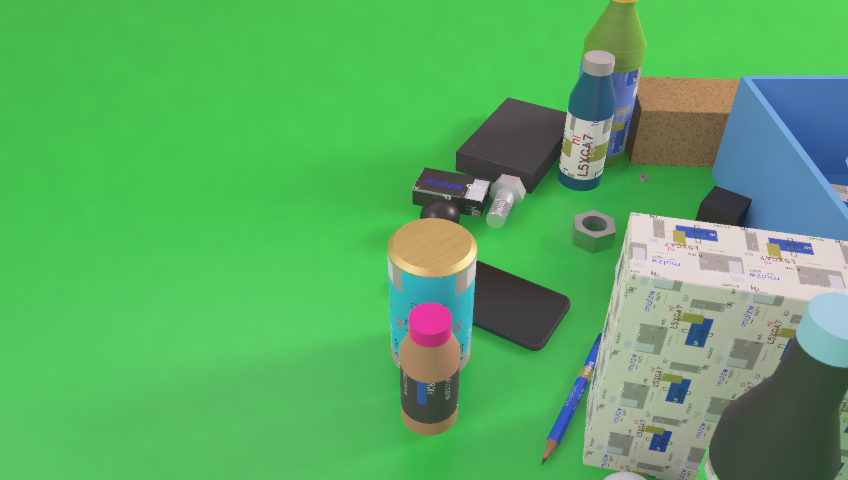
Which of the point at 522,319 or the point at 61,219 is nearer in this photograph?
the point at 522,319

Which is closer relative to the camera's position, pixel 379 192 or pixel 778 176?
pixel 778 176

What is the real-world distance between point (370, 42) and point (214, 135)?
0.31 meters

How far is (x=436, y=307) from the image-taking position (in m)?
0.51

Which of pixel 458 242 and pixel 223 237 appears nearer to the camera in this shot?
pixel 458 242

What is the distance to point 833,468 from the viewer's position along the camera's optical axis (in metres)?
0.36

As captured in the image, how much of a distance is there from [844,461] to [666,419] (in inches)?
4.45

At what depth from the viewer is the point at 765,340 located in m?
0.42

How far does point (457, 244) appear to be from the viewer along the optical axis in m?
0.53

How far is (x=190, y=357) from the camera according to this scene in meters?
0.61

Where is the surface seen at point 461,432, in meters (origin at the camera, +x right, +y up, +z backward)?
(0.028, -0.146, -0.551)

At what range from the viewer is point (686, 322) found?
42.2cm

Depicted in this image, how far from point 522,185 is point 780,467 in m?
0.44

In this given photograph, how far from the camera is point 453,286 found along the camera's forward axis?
52.1cm

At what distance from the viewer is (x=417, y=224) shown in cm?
54.9

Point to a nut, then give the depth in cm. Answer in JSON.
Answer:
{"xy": [593, 231], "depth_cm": 70.4}

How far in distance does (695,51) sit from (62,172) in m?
0.86

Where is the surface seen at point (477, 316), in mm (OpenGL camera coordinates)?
(47, -67, -633)

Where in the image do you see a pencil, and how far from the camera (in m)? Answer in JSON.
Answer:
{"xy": [572, 401], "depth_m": 0.562}
